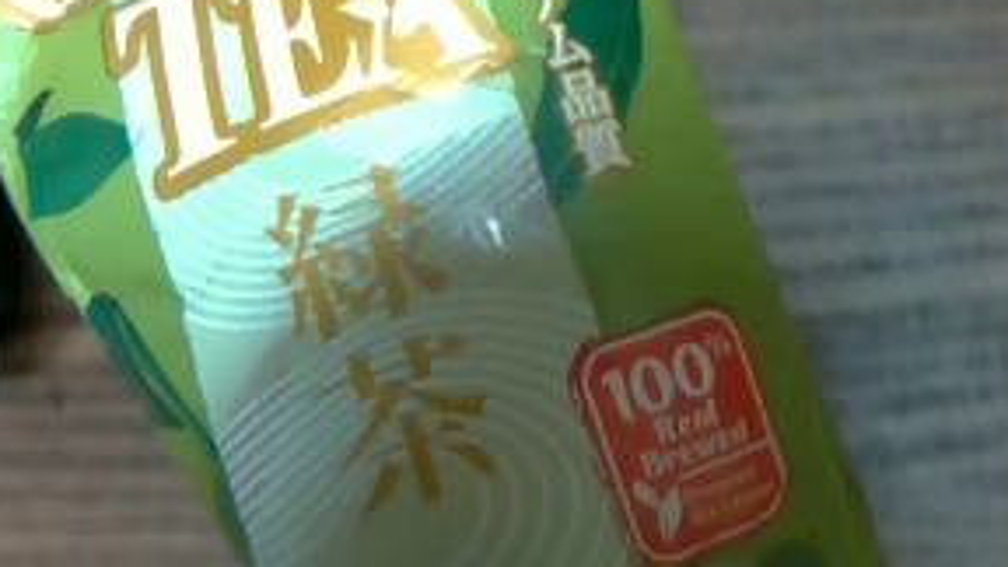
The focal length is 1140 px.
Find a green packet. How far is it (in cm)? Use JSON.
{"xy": [355, 138], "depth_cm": 8.3}
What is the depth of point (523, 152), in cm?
8.3
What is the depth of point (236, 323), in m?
0.082
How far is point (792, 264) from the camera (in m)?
0.124
